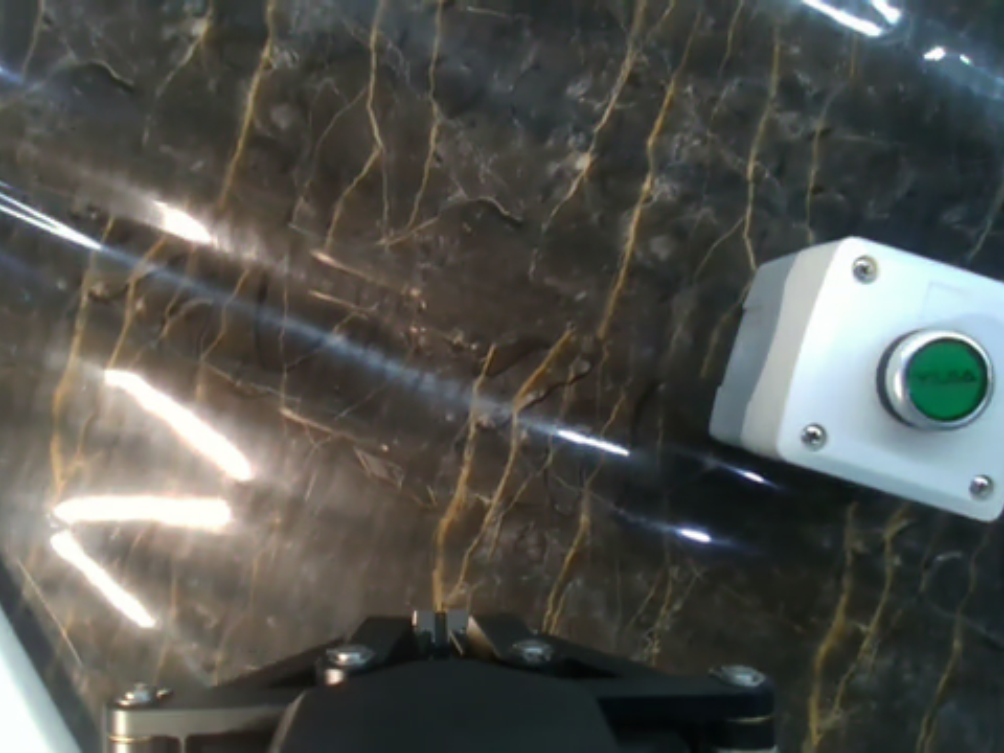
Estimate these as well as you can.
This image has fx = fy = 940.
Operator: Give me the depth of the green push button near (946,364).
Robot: 26.5cm
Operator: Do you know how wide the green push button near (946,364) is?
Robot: 2.3cm
